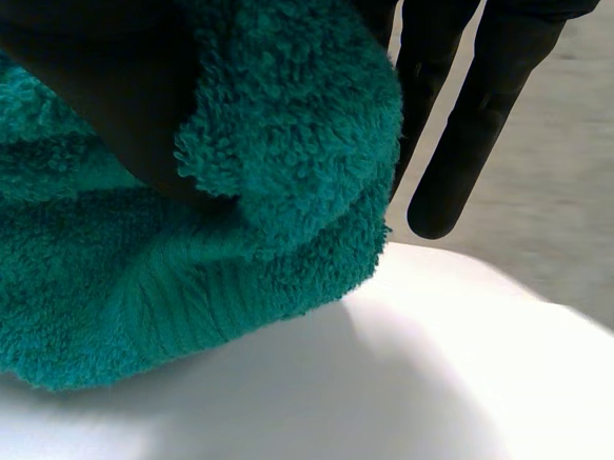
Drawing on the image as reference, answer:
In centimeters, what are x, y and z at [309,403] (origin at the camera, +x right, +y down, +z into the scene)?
(0.1, 6.5, 15.6)

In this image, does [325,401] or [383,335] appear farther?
[383,335]

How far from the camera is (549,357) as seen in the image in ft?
0.77

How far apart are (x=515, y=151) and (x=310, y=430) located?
453 mm

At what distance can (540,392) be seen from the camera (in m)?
0.19

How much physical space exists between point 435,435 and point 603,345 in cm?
18.2

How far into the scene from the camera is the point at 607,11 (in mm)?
457

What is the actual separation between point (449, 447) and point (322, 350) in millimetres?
69

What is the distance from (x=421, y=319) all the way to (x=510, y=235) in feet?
1.03

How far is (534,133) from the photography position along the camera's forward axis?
48.4 centimetres

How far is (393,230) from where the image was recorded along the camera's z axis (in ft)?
1.64

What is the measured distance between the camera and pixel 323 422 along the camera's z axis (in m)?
0.15

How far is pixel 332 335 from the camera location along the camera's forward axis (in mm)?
213

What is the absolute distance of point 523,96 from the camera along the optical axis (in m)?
0.47

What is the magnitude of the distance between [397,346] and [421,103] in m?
0.13

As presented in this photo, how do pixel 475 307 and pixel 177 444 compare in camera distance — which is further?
pixel 475 307

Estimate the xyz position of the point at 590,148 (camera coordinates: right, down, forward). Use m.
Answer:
(0.338, -0.097, 0.491)

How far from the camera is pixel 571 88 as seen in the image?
47.4 centimetres

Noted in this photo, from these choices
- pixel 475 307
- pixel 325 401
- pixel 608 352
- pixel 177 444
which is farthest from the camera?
pixel 475 307

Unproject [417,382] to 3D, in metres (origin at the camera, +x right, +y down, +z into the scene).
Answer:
(0.049, 0.068, 0.184)

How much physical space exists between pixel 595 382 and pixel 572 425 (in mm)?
57

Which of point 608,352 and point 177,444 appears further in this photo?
point 608,352

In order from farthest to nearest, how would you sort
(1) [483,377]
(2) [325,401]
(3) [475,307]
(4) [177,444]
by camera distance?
(3) [475,307] → (1) [483,377] → (2) [325,401] → (4) [177,444]
